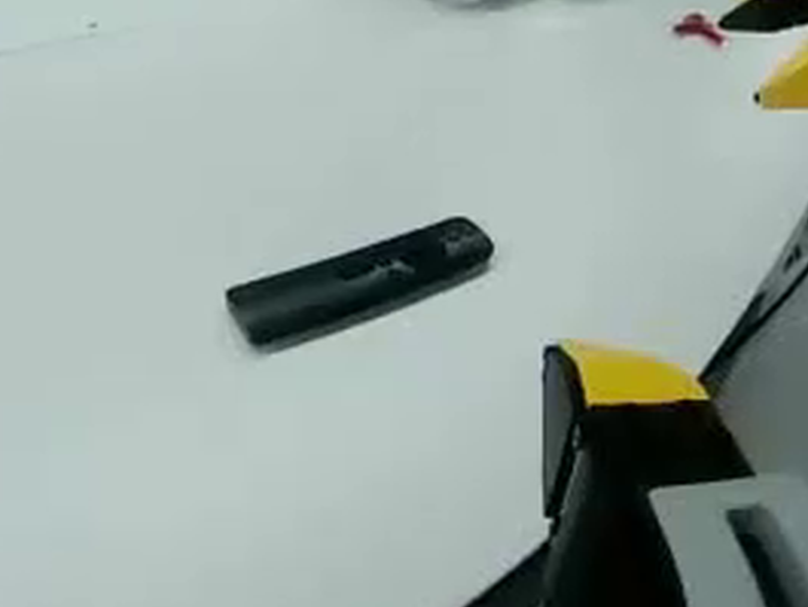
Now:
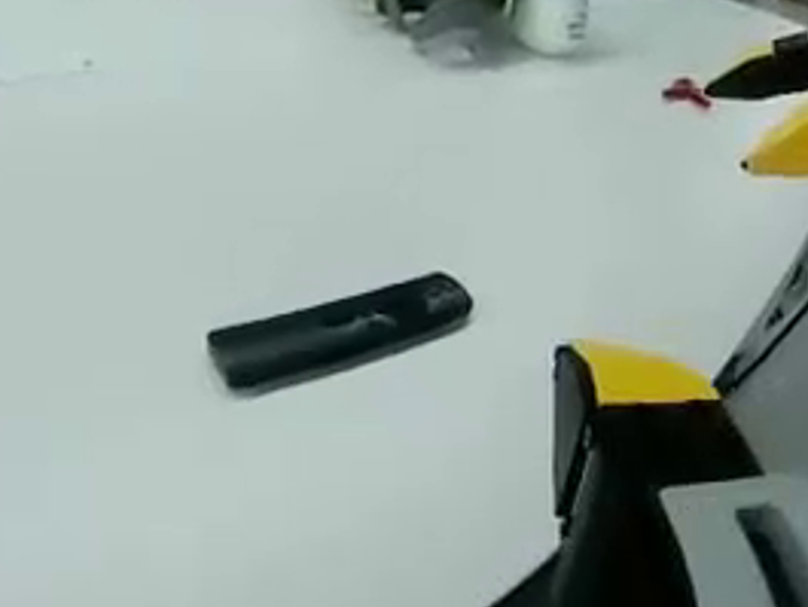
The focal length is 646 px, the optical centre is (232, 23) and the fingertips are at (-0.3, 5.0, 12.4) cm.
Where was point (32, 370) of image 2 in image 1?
[44, 344]
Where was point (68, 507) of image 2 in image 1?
[84, 484]
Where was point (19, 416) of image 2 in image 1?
[33, 393]
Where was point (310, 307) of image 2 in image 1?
[328, 258]
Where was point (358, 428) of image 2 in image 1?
[377, 383]
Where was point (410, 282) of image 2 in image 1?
[429, 227]
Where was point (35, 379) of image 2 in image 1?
[47, 353]
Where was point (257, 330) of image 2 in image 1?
[275, 285]
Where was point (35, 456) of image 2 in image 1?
[49, 433]
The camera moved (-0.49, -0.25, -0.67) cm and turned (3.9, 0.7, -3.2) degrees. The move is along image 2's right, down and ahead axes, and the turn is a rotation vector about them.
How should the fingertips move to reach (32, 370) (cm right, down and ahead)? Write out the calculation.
Match in image 1: (44, 344)
Lens distortion: too large to triangulate
Depth by eye ≈ 28.0 cm
Right of the camera ≈ -10.1 cm
Down from the camera ≈ 17.4 cm
From the fingertips = (right, down, depth) - fingertips = (-10.1, 17.4, 28.0) - (-0.3, 5.0, 12.4) = (-9.8, 12.4, 15.6) cm
Between the fingers? no
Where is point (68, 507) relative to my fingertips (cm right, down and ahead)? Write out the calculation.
Match in image 1: (84, 484)
Lens distortion: too large to triangulate
Depth by eye ≈ 20.7 cm
Right of the camera ≈ -6.8 cm
Down from the camera ≈ 20.2 cm
From the fingertips = (right, down, depth) - fingertips = (-6.8, 20.2, 20.7) - (-0.3, 5.0, 12.4) = (-6.5, 15.2, 8.3) cm
Between the fingers? no
